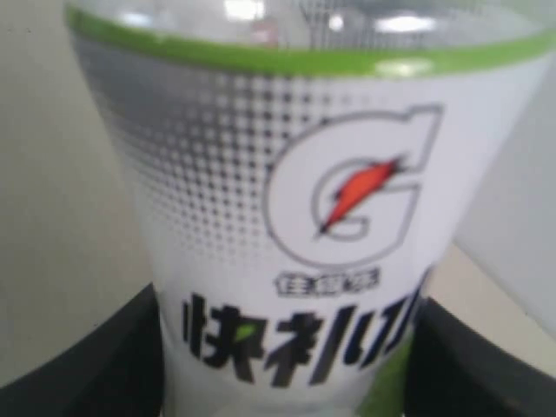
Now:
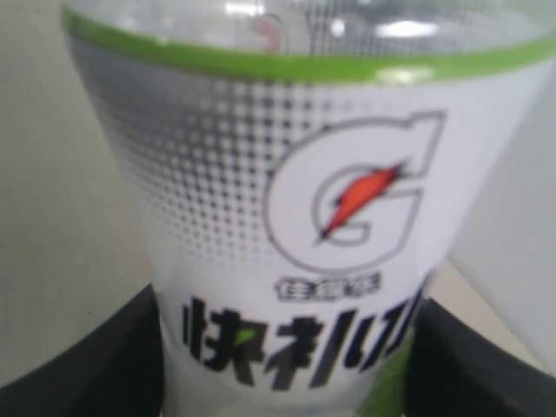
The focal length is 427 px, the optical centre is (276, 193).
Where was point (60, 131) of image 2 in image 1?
[58, 148]
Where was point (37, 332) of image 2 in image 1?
[45, 348]
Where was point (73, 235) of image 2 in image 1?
[76, 250]
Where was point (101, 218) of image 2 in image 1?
[102, 231]
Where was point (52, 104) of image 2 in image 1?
[49, 122]
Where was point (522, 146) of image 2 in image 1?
[523, 127]
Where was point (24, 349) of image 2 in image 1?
[33, 366]
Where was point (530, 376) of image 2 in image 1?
on the gripper
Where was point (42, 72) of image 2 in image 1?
[37, 91]
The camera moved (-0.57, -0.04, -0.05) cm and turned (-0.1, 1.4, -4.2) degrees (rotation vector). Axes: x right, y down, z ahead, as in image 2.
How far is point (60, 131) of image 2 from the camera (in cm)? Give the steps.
Same point in image 1: (58, 148)
Lens distortion: small
Without the rotation = (58, 148) rotated by (0.1, -1.4, 4.2) degrees = (49, 130)
Parallax in x = 49 - 60 = -11 px
Pixels from centre = 49 - 276 = -227 px
Depth = (focal length · move right - pixels from centre · move ahead) / parallax = (427 · (-0.57) - (-227) · (-0.05)) / (-11) = (-243.39 - 11.35) / (-11) = -254.74 / (-11) = 23.2 cm
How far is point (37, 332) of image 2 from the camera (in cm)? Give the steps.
Same point in image 1: (45, 348)
Lens distortion: small
Without the rotation = (45, 348) rotated by (0.1, -1.4, 4.2) degrees = (21, 331)
Parallax in x = 21 - 37 = -16 px
Pixels from centre = 21 - 276 = -255 px
Depth = (focal length · move right - pixels from centre · move ahead) / parallax = (427 · (-0.57) - (-255) · (-0.05)) / (-16) = (-243.39 - 12.75) / (-16) = -256.14 / (-16) = 16.0 cm
